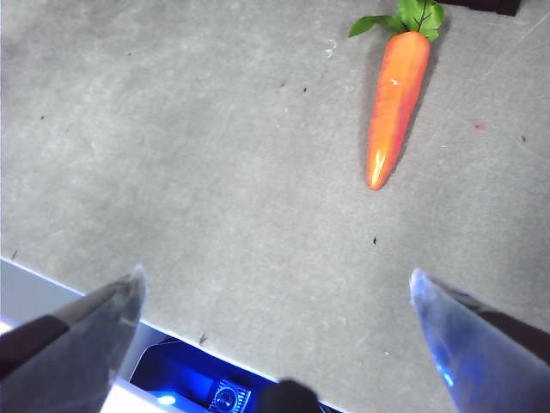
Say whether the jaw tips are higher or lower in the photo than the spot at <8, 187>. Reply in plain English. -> The jaw tips are lower in the photo.
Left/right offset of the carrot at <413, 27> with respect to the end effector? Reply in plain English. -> Approximately 11.9 centimetres to the right.
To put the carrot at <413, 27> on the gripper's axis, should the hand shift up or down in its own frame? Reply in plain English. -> The gripper should go up.
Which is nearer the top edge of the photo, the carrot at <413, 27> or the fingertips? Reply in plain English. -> The carrot at <413, 27> is nearer the top of the photo than the fingertips.
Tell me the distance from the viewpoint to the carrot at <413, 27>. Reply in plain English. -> I'd estimate 34.9 centimetres.
